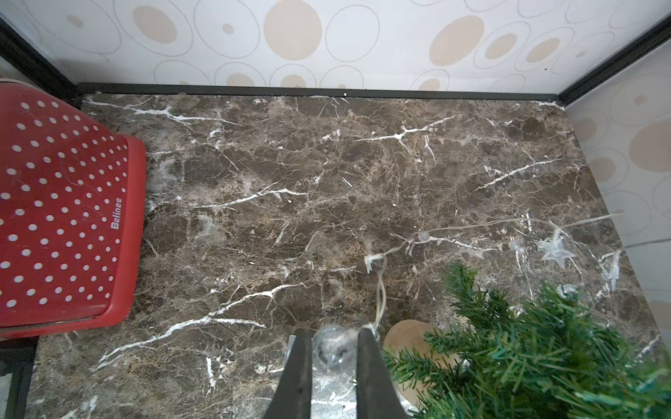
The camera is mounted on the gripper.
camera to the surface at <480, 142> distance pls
21.6in.
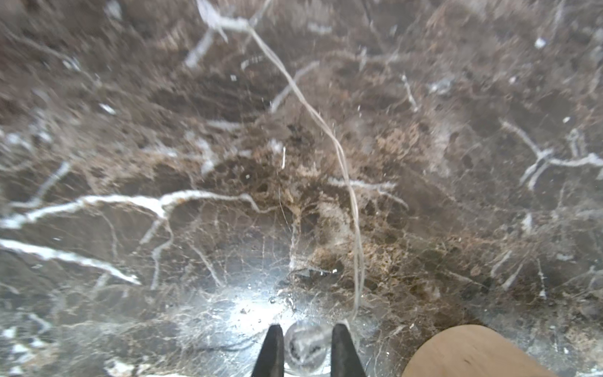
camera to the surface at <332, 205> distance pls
6.4in.
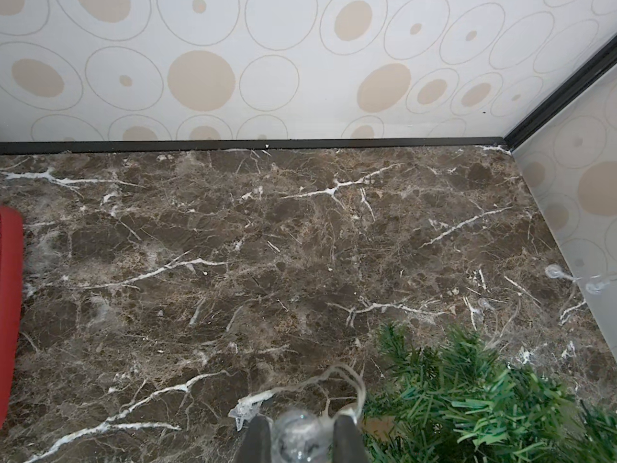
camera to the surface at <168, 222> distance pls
20.1in.
